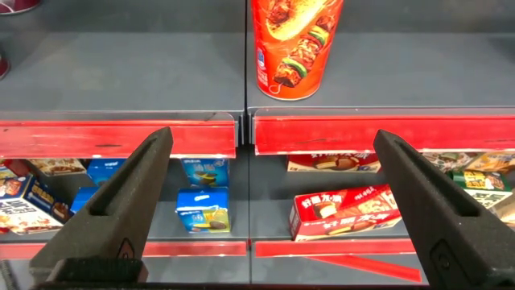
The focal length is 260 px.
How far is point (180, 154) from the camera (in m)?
0.26
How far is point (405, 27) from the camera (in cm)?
32.9
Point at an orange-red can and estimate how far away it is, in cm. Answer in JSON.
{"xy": [294, 48], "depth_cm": 21.5}
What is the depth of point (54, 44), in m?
0.33
